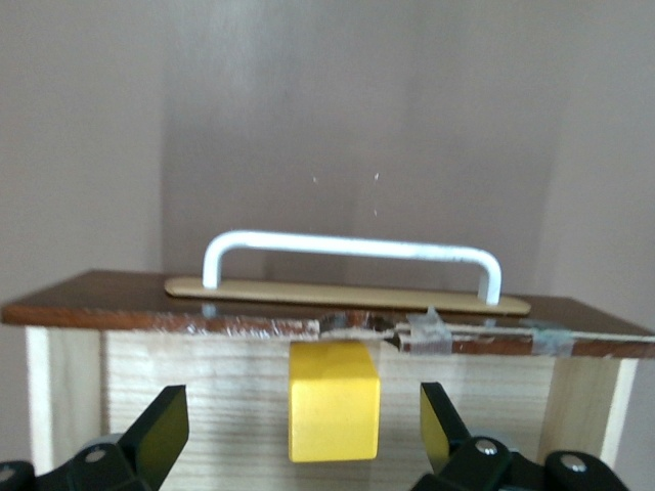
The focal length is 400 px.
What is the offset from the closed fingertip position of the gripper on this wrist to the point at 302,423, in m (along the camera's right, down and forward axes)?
(-0.004, 0.033, 0.044)

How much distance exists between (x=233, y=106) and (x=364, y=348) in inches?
8.75

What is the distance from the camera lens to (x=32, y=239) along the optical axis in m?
0.336

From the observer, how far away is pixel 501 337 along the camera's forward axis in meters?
0.190

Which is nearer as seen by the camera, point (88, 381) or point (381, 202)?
point (88, 381)

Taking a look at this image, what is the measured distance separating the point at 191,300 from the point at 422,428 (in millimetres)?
122

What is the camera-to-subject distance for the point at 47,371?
0.646ft

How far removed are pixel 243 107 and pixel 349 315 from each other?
0.216 meters

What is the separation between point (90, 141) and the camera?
0.325m

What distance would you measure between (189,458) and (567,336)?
9.51 inches

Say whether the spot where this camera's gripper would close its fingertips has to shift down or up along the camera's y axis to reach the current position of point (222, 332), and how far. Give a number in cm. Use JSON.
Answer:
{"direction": "up", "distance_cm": 2.1}

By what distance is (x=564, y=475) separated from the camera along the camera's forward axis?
91mm

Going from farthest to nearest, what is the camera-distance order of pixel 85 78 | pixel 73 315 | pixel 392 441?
pixel 85 78
pixel 392 441
pixel 73 315

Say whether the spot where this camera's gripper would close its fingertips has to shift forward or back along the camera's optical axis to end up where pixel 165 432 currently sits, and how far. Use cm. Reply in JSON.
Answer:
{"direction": "back", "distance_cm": 3.4}

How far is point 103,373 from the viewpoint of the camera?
0.808 feet

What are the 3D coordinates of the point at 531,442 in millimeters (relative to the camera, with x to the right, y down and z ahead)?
(145, 140, 281)

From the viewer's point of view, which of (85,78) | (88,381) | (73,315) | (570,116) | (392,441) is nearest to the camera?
(73,315)

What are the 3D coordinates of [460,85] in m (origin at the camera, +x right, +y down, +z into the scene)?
(0.112, -0.140, 0.340)

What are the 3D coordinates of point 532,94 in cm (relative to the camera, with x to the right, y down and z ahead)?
(17.9, -13.5, 34.7)

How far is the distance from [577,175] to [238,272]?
1.072 ft

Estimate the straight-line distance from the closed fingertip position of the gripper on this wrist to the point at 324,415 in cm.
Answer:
5.3

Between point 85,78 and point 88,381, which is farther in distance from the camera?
point 85,78

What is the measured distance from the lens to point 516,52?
338 millimetres

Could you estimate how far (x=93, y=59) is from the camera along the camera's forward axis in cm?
31.2

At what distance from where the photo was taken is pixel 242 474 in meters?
0.267

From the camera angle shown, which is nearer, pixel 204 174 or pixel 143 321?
pixel 143 321

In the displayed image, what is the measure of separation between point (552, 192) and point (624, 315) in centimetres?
15.6
